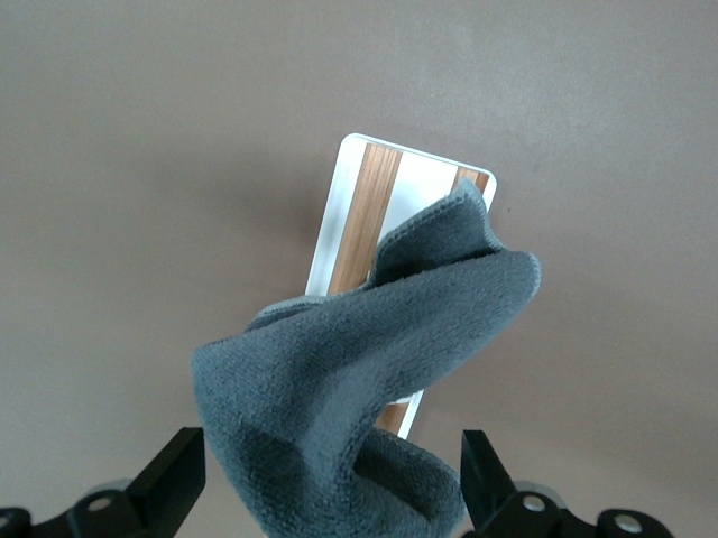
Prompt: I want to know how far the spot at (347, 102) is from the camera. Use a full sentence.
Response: From the lens, the spot at (347, 102) is about 284 millimeters away.

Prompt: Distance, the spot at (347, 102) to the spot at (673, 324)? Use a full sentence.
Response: The segment joining the spot at (347, 102) and the spot at (673, 324) has a length of 272 millimeters.

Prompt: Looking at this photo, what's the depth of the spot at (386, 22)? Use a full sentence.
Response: From the viewpoint of this photo, the spot at (386, 22) is 268 millimeters away.

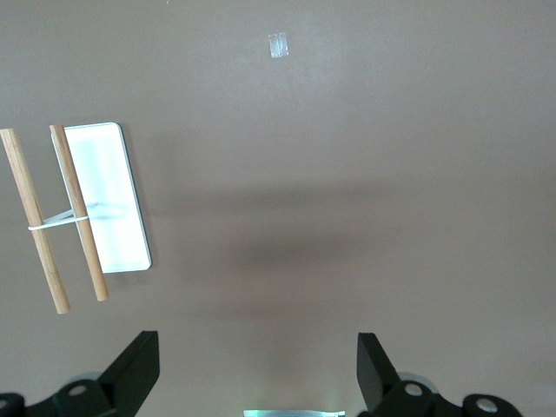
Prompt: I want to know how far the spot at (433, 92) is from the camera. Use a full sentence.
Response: From the lens, the spot at (433, 92) is about 474 millimeters away.

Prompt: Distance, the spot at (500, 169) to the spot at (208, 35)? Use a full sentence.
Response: The segment joining the spot at (500, 169) and the spot at (208, 35) has a length of 469 millimeters.

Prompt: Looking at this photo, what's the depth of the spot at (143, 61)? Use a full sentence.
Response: From the viewpoint of this photo, the spot at (143, 61) is 479 millimeters away.

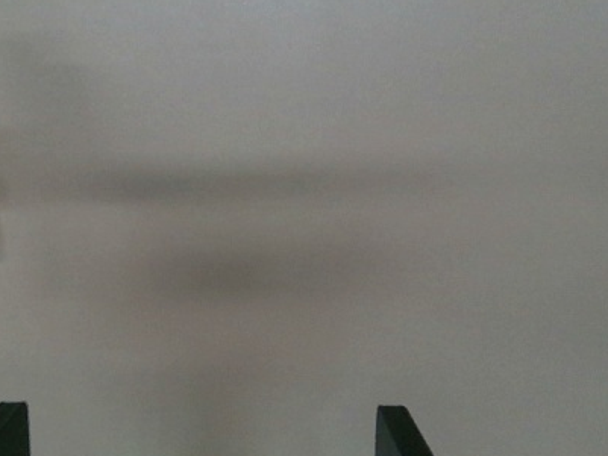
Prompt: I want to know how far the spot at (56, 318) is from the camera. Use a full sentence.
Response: From the lens, the spot at (56, 318) is about 582 millimeters away.

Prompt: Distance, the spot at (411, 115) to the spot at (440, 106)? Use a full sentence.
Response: The segment joining the spot at (411, 115) and the spot at (440, 106) has a length of 26 millimeters.

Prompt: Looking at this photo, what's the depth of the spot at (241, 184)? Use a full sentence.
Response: From the viewpoint of this photo, the spot at (241, 184) is 547 millimeters away.

